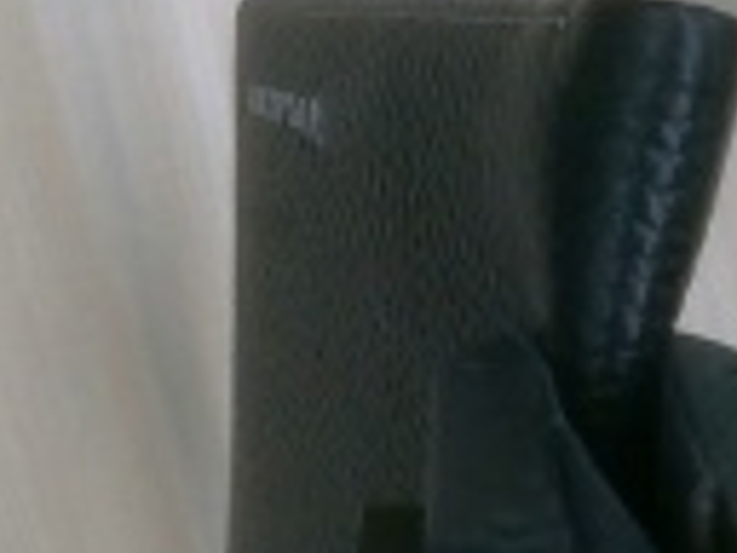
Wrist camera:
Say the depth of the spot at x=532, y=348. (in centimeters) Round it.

roughly 11 cm

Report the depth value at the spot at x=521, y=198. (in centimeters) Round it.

roughly 11 cm

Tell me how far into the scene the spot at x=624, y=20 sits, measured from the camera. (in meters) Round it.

roughly 0.09 m

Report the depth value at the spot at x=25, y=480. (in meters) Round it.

roughly 0.27 m

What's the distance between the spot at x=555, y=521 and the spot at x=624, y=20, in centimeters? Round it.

roughly 4 cm

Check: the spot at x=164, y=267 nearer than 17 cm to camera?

nope

